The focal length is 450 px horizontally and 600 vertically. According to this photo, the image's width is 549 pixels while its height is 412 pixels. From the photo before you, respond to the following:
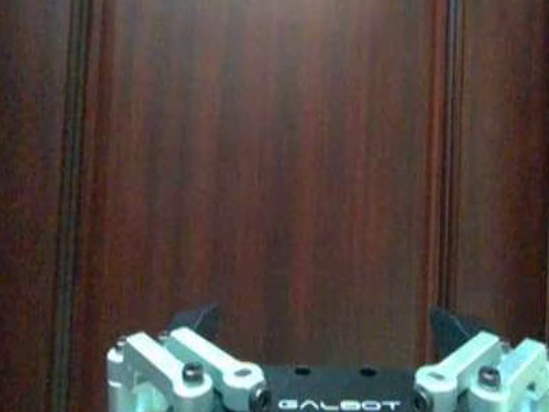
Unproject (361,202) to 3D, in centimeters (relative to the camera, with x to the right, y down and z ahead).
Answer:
(10.1, -0.3, 50.8)

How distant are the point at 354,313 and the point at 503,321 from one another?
178 mm

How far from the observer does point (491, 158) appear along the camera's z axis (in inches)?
20.27

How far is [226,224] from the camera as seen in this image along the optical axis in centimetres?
49.9

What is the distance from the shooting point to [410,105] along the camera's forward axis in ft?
1.678

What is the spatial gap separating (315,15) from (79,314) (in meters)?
0.357

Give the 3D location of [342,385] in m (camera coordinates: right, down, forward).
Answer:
(0.020, 0.040, 0.133)

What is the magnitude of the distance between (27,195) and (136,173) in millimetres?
111

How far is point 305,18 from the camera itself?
505 millimetres

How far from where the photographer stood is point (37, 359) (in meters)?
0.484

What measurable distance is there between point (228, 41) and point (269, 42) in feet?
0.151

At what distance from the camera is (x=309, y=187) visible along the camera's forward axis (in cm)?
50.5

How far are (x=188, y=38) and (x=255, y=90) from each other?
86mm

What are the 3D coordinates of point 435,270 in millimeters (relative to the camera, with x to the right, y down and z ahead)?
(188, 57, 511)

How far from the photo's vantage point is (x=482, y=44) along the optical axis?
0.515m

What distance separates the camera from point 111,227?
49.2 cm

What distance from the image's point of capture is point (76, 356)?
1.606ft

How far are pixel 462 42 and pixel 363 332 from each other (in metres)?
0.284
